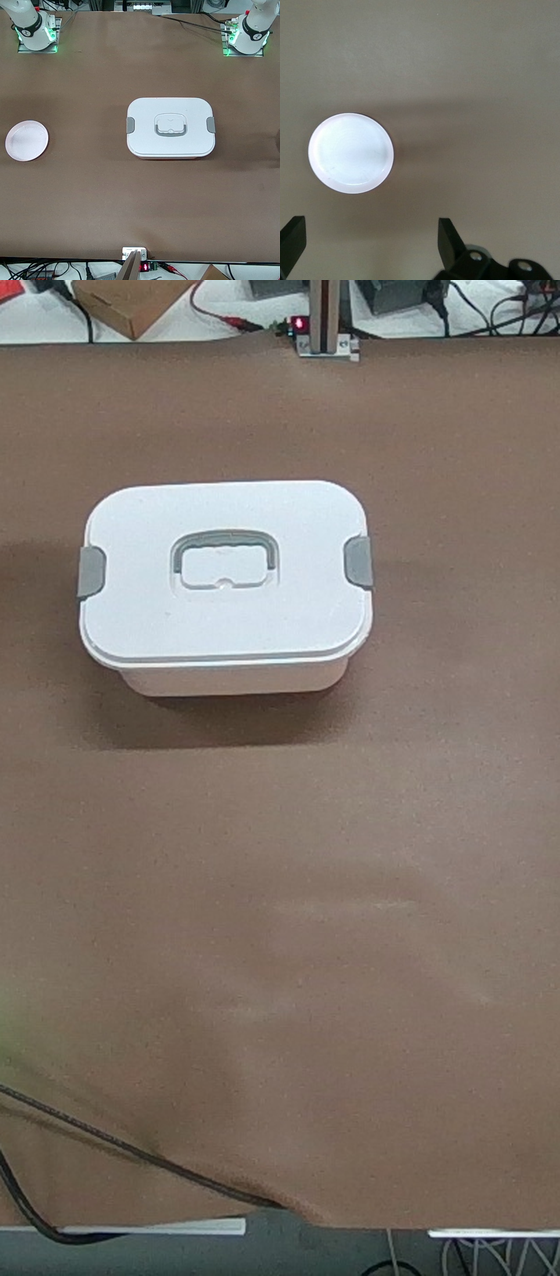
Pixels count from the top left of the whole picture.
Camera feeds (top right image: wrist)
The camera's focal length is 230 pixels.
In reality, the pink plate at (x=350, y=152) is 18.7 centimetres wide.
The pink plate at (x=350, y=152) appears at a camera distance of 50.7 centimetres.
